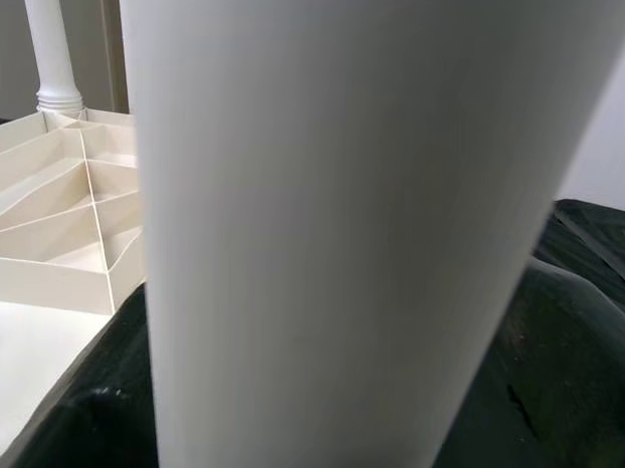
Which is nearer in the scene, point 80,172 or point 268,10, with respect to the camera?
point 268,10

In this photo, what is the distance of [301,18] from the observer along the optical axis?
0.137ft

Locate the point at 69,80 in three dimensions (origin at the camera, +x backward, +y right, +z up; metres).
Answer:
(-0.487, -0.293, 0.185)

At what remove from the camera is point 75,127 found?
0.463 meters

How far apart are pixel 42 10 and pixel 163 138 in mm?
539

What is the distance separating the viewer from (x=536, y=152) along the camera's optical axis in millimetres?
77

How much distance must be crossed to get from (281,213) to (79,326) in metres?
0.239

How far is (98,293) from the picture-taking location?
0.825 ft

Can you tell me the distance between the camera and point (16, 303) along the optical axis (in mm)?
249

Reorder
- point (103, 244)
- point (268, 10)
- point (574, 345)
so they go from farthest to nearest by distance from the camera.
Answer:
point (103, 244)
point (574, 345)
point (268, 10)

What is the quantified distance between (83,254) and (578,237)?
49.3 centimetres

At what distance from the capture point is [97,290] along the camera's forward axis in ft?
0.824

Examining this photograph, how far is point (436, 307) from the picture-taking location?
5.6 cm

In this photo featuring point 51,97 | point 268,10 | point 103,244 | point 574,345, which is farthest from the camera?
point 51,97

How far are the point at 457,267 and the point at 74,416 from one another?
5.6 centimetres

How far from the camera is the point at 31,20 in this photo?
0.452 metres

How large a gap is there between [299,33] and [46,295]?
27.2cm

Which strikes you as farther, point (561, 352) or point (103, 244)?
point (103, 244)

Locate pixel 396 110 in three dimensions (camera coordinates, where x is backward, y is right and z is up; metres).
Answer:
(-0.044, 0.009, 0.013)

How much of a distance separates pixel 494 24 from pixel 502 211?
2.4cm

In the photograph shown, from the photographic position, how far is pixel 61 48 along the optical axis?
0.469 metres

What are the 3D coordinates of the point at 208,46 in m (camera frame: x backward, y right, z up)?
(-0.044, -0.011, 0.021)
